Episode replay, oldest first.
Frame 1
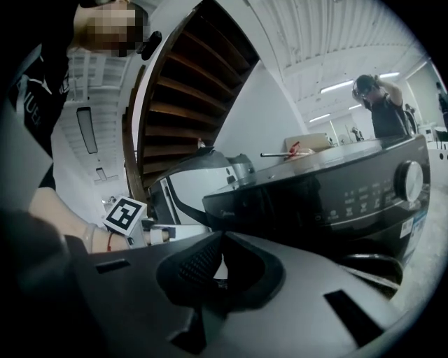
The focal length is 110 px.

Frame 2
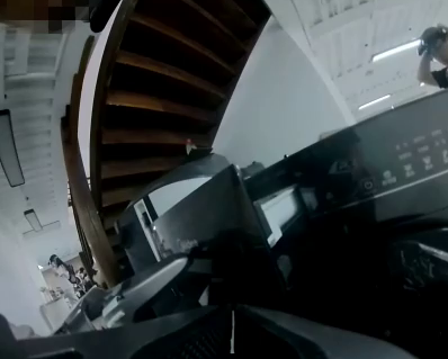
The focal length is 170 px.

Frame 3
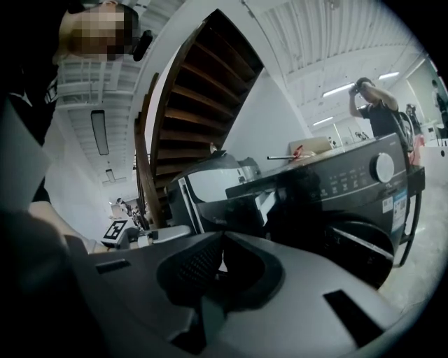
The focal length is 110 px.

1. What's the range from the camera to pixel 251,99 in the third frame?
1539 mm
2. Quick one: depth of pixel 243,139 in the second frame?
1878 mm
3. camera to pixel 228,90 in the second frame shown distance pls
1866 mm
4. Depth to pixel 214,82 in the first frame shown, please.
1089 mm
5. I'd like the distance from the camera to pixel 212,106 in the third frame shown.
1296 mm
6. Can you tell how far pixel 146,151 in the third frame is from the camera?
1349 mm
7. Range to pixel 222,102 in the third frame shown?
1479 mm
